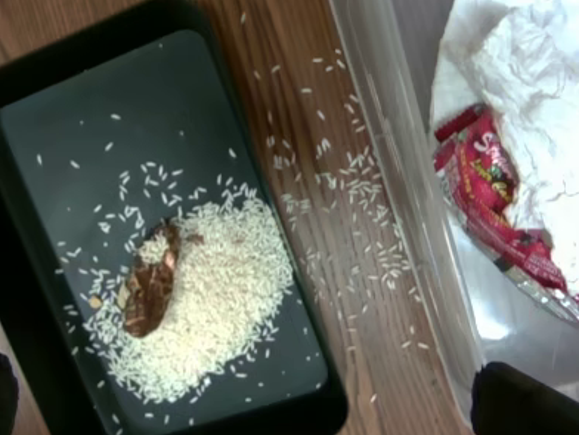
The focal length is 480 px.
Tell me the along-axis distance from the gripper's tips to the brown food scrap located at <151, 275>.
The brown food scrap located at <151, 275> is 0.177 m ahead.
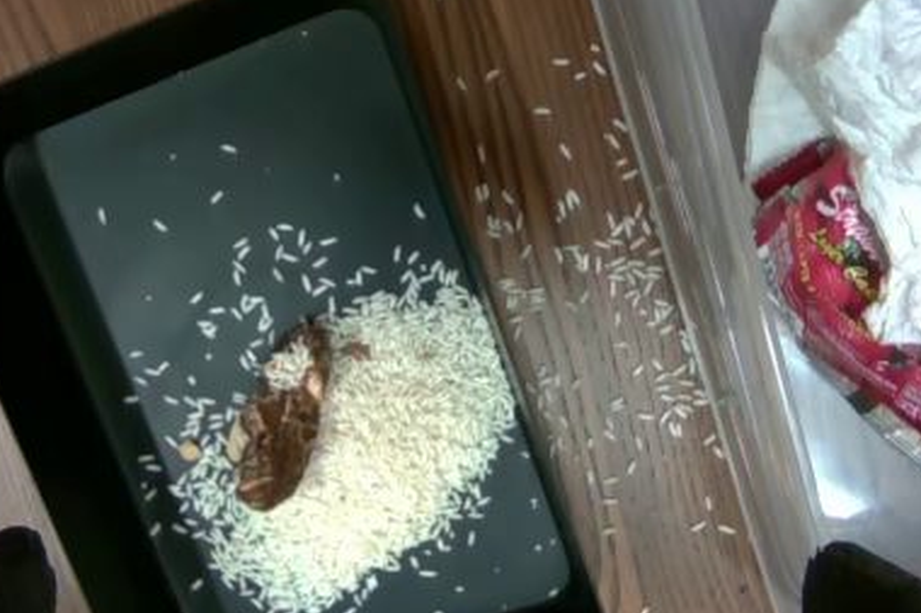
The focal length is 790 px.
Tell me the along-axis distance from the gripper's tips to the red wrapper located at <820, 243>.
The red wrapper located at <820, 243> is 0.181 m ahead.
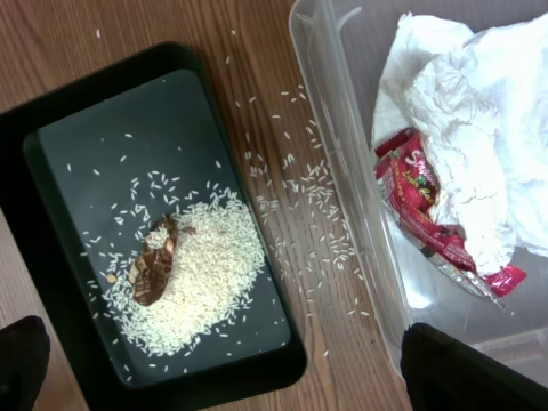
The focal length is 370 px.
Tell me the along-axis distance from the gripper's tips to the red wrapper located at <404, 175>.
The red wrapper located at <404, 175> is 0.179 m ahead.
